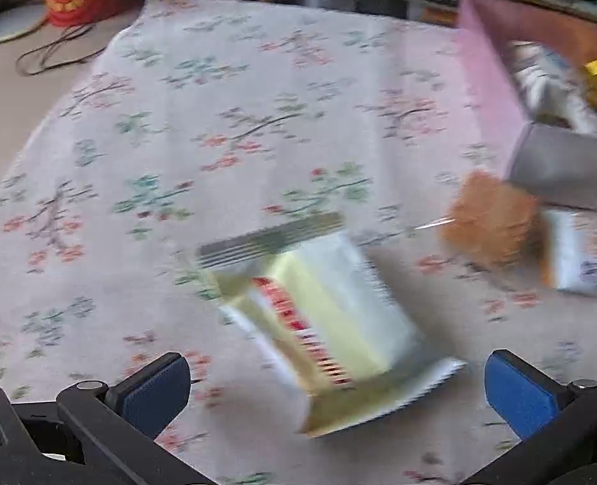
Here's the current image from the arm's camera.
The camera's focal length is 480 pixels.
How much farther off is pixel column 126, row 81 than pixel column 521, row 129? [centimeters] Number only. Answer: 8.8
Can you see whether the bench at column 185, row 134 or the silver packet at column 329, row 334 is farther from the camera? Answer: bench
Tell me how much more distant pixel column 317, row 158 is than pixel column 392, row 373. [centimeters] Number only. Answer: 9.1
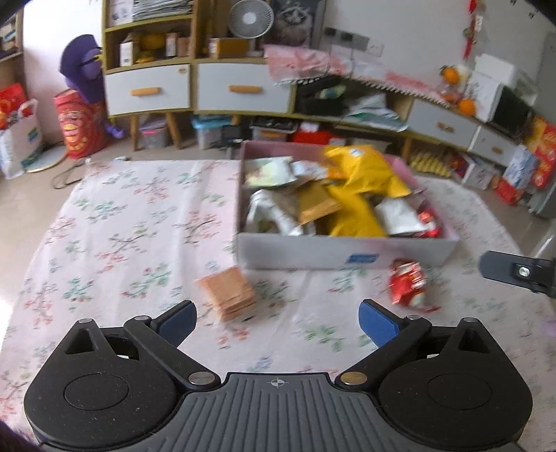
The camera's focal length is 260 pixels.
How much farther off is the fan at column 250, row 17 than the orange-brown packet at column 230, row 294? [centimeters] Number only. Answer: 51.6
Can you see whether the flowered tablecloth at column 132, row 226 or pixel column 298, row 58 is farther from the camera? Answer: pixel column 298, row 58
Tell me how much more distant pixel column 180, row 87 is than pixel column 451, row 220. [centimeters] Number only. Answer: 43.8
